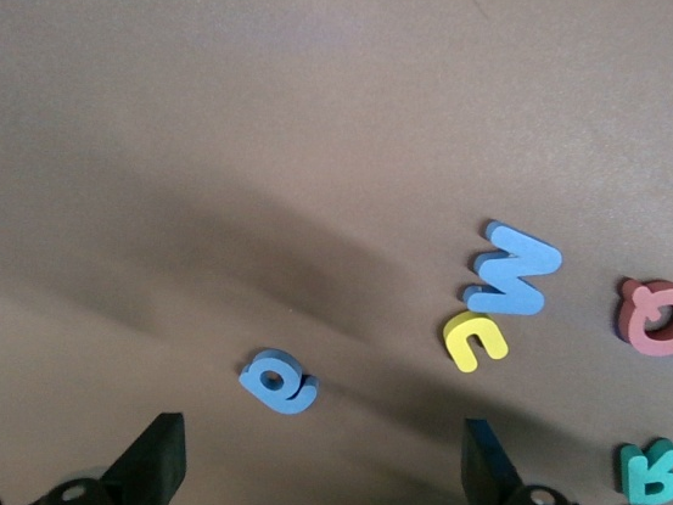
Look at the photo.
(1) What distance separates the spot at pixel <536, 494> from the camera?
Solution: 103 millimetres
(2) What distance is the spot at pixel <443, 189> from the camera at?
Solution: 186 millimetres
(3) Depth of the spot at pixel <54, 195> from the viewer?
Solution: 195 millimetres
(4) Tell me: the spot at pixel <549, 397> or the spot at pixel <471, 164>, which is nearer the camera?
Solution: The spot at pixel <471, 164>
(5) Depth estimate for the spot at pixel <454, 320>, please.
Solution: 202 millimetres
